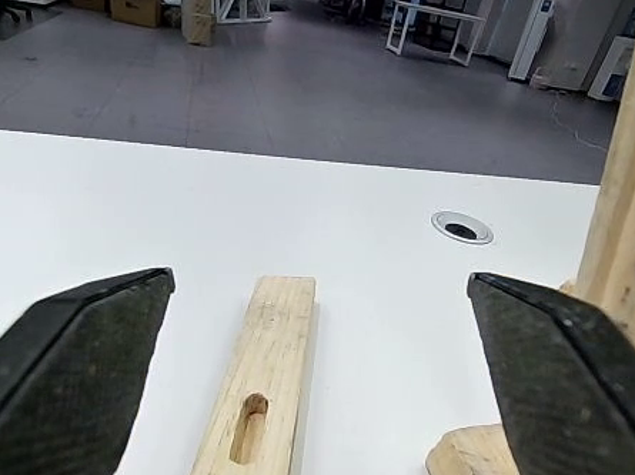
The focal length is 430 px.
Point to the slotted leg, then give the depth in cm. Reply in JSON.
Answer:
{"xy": [249, 440], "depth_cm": 18.2}

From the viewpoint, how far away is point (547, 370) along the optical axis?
64 millimetres

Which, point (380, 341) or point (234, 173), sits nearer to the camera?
point (380, 341)

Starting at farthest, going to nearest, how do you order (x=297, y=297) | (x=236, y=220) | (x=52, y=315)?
(x=236, y=220)
(x=297, y=297)
(x=52, y=315)

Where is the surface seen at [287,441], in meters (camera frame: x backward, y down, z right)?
(-0.170, 0.082, -0.012)

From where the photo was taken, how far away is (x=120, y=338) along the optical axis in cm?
7.8

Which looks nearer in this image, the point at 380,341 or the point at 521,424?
the point at 521,424

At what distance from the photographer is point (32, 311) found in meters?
0.069

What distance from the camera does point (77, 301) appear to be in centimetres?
7.2

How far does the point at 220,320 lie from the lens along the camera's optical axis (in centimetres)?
25.0

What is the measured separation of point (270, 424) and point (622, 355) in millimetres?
148

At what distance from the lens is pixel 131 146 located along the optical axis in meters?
0.427

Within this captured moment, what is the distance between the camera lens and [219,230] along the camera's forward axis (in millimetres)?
332

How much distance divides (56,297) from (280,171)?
0.376 metres

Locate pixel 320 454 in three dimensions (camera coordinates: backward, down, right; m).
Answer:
(-0.189, 0.098, 0.001)

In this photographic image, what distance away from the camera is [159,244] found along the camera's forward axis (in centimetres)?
30.5

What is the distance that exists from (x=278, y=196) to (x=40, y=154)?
204 mm

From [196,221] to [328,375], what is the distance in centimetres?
17.1
